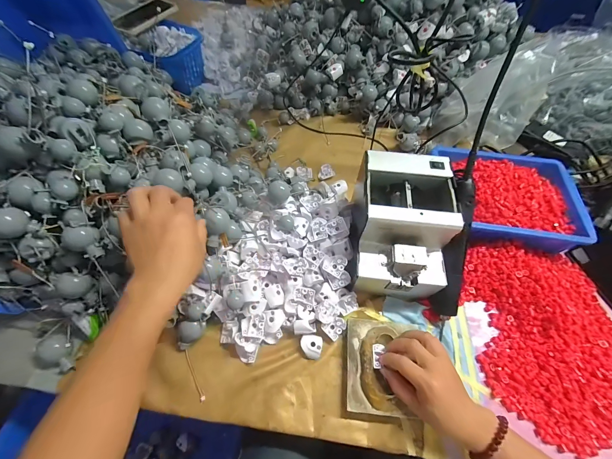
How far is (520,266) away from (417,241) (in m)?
0.19

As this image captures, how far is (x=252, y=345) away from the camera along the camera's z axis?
1.250 feet

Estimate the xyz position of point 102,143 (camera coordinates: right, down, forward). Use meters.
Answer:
(-0.277, -0.117, 0.366)

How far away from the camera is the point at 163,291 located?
25.9cm

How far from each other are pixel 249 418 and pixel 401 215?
13.12 inches

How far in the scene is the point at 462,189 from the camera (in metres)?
0.40

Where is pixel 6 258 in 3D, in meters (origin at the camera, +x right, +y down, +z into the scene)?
(-0.393, 0.038, 0.353)

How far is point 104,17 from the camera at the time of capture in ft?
1.76

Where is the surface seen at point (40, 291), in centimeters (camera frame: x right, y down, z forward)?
(-37.0, 8.7, 37.4)

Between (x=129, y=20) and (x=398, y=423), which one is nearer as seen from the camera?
(x=398, y=423)

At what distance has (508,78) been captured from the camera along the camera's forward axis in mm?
538

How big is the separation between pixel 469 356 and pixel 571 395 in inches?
5.10

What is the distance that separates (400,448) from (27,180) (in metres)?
0.58

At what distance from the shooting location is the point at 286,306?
39.4cm

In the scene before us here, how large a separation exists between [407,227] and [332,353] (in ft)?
0.70

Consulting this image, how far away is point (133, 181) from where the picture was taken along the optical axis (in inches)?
14.55

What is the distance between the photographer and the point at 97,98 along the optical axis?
39.7cm

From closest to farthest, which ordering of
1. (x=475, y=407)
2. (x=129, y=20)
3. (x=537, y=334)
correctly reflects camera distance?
1. (x=475, y=407)
2. (x=537, y=334)
3. (x=129, y=20)

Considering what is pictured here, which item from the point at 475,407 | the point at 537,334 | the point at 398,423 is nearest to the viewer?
the point at 475,407

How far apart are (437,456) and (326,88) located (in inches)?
28.08

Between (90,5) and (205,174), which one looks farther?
(90,5)

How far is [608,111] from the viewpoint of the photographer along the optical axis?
61.2 cm

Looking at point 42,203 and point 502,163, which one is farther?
point 502,163
